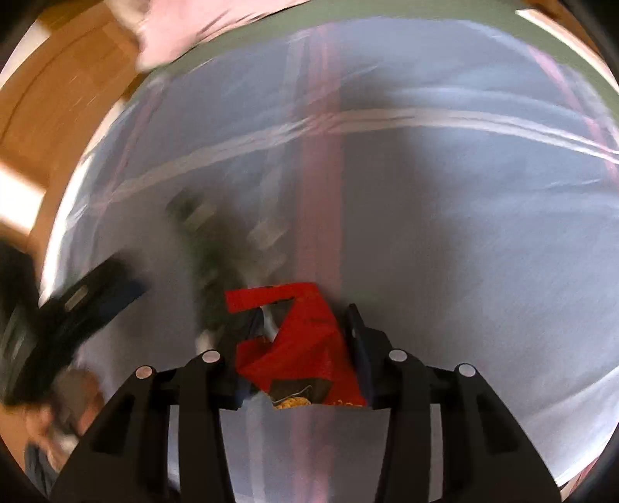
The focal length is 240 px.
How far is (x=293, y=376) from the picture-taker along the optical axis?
78mm

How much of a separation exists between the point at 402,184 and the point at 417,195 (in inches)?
0.47

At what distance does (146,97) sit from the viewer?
332mm

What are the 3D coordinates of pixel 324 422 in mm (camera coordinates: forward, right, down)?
(107, 10, 95)

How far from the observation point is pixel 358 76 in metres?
0.177

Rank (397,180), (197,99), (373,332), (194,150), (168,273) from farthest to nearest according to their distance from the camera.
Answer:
(197,99) > (194,150) > (168,273) > (397,180) > (373,332)

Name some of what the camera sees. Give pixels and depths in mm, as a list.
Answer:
- red wrapper (305, 341): 89 mm

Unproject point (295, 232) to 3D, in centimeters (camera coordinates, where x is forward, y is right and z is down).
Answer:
(14.7, -0.7, -1.2)

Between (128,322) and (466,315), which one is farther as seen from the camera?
(128,322)

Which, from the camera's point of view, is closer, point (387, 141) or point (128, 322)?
point (387, 141)

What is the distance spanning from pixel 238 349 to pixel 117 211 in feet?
0.966

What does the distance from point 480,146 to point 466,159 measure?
0.021m

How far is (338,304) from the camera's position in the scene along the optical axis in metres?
0.126

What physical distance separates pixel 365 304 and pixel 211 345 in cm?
10.4

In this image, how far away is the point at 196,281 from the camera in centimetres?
16.1

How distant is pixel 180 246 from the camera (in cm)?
17.7

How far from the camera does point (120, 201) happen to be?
0.247 metres

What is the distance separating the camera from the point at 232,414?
0.123m
